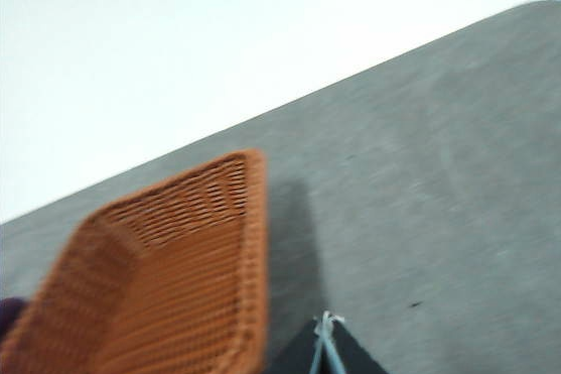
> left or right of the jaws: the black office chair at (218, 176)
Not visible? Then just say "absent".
absent
